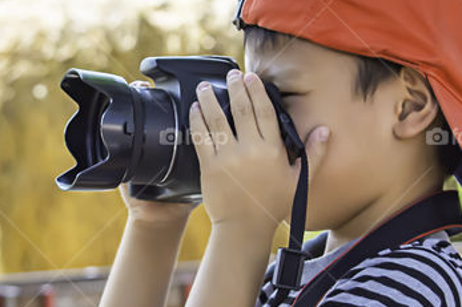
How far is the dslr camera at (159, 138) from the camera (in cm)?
141.8
